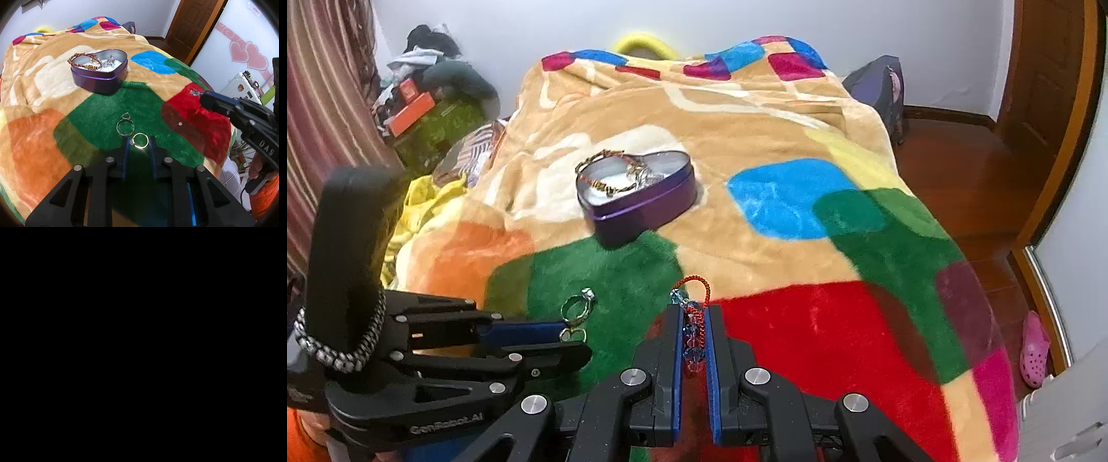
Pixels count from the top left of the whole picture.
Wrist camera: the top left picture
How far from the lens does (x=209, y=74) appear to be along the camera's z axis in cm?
90.3

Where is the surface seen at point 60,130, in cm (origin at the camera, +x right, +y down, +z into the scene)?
(-9.4, 2.1, 10.1)

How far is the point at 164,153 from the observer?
8.9 cm

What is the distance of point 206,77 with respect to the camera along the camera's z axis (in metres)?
0.948

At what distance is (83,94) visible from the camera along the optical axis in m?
0.140

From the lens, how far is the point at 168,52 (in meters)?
1.535

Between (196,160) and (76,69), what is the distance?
0.212 metres

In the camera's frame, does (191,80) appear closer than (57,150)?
No

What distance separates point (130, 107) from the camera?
14.3 cm

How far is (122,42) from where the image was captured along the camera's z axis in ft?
0.851

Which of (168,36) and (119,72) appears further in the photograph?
(168,36)

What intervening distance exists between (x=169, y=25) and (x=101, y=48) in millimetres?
2050

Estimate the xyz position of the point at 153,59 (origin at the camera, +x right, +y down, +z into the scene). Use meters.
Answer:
(0.031, -0.125, 0.230)

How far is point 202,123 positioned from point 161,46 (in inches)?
76.49

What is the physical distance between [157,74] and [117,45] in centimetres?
13.8

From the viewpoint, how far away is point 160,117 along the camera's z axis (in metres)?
0.143
